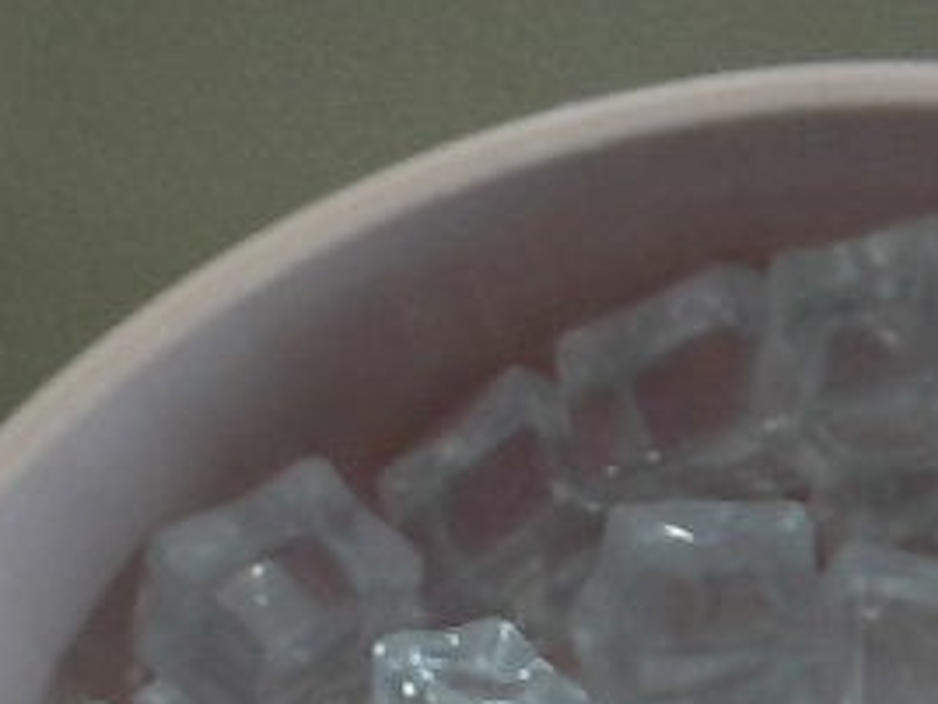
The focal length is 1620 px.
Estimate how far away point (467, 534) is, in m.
0.182
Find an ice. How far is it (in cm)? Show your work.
Location: (698, 607)
Opposite edges: (572, 626), (813, 626)
Span in the image = 813 − 572 = 241 px
Actual span ≈ 2.6 cm
Distance from the camera = focal length × actual span / span in the image = 1620 × 2.6 / 241 = 17.5 cm
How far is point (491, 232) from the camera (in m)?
0.137
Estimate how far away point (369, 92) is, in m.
0.221
